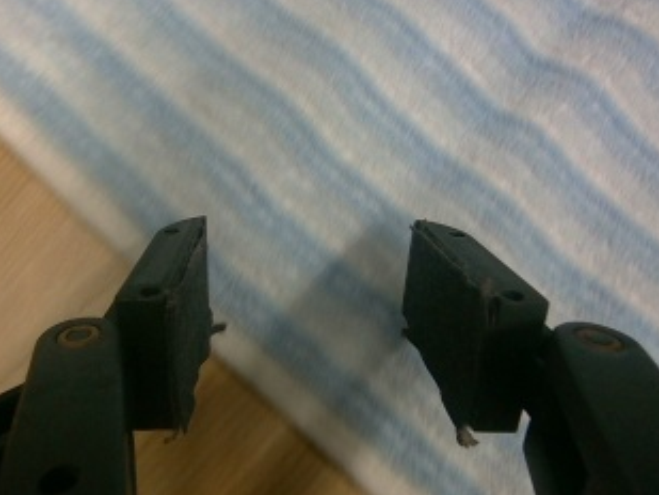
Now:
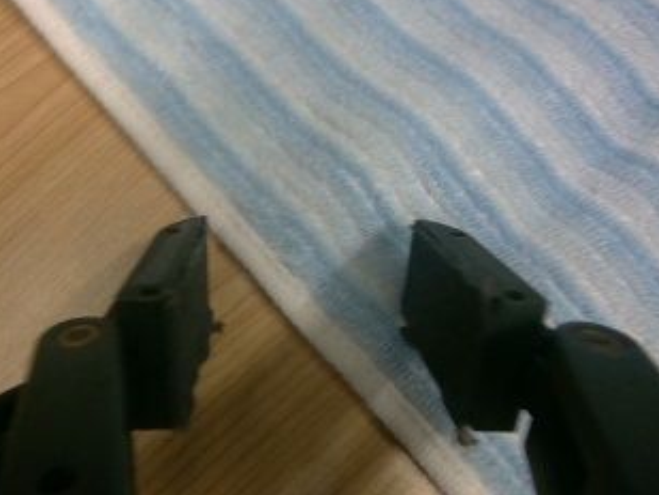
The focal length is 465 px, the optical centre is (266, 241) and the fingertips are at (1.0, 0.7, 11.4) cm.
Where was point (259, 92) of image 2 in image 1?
[135, 86]
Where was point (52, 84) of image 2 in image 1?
out of view
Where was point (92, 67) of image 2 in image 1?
out of view
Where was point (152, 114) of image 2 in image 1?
[27, 117]
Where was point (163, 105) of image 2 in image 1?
[36, 107]
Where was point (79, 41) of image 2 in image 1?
out of view
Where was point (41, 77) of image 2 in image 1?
out of view
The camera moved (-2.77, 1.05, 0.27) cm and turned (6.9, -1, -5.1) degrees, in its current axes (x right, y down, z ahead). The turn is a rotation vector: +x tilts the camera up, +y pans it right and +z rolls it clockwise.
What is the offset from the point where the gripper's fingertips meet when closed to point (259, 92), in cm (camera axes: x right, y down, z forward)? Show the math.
In image 1: (135, 86)
Lens distortion: small
With the camera's turn undone = (135, 86) rotated by (-6.9, 1, 5.1) degrees = (159, 136)
Disparity in x = 159 − 259 = -100 px
Pixels from centre = 159 − 266 = -107 px
Depth = (focal length × move right − pixels from centre × move ahead) ÷ disparity = (465 × (-2.77) − (-107) × 0.27) ÷ (-100) = (-1288.05 − (-28.89)) ÷ (-100) = -1259.16 ÷ (-100) = 12.6 cm
Right of the camera = (x − centre x) × depth ÷ focal length = (259 − 266) × 12.6 ÷ 465 = -0.2 cm
Down from the camera = (y − centre y) × depth ÷ focal length = (92 − 241) × 12.6 ÷ 465 = -4.0 cm
From the fingertips = (right, down, depth) − fingertips = (-0.2, -4.0, 12.6) − (1.0, 0.7, 11.4) = (-1.2, -4.7, 1.2) cm
Would the fingertips close on that exact spot? no
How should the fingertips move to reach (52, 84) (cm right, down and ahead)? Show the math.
In image 1: out of view, so can't triangulate
Estimated depth ≈ 12.4 cm
Right of the camera = (x − centre x) × depth ÷ focal length = (52 − 266) × 12.4 ÷ 465 = -5.7 cm
Down from the camera = (y − centre y) × depth ÷ focal length = (84 − 241) × 12.4 ÷ 465 = -4.2 cm
From the fingertips = (right, down, depth) − fingertips = (-5.7, -4.2, 12.4) − (1.0, 0.7, 11.4) = (-6.7, -4.9, 1.0) cm
Would the fingertips close on that exact spot? no
